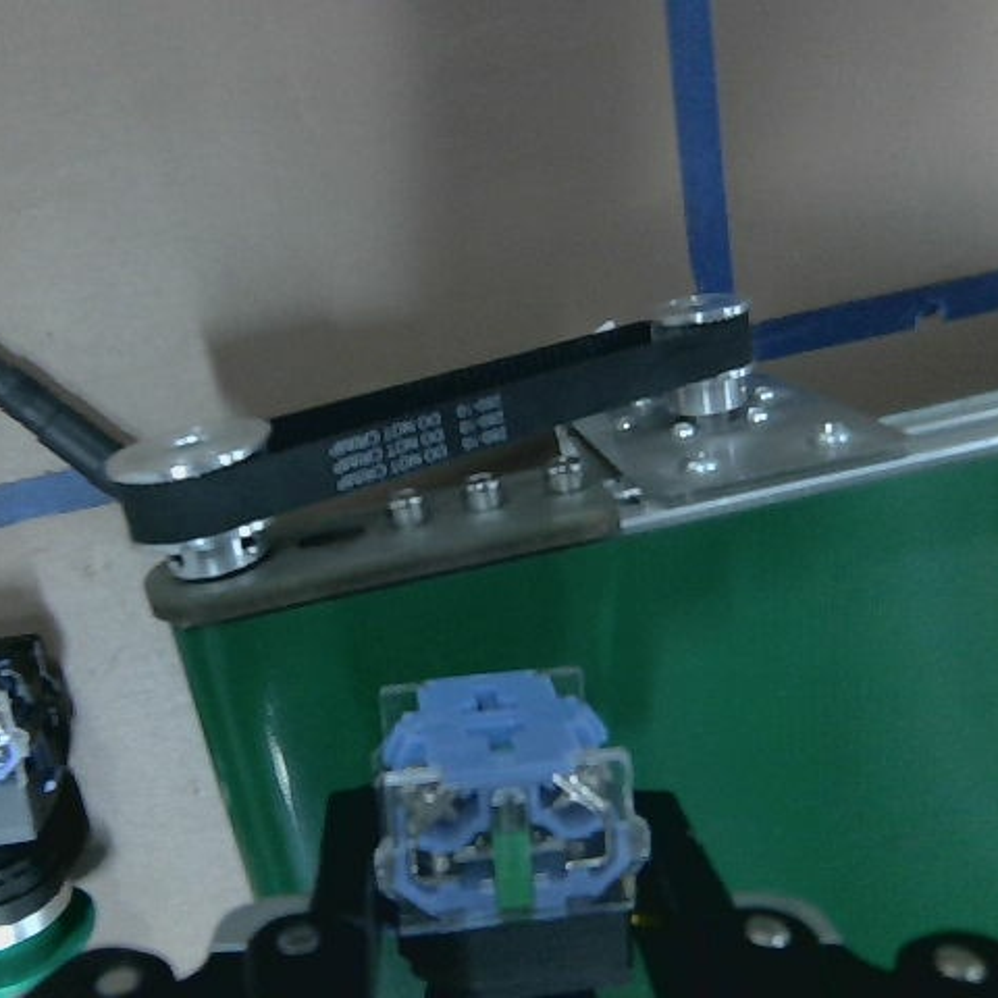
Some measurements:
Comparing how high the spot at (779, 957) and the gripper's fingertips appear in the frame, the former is lower.
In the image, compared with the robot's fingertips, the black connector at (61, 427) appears higher.
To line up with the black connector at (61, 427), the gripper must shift left.
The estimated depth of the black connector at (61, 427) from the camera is 0.212 m.
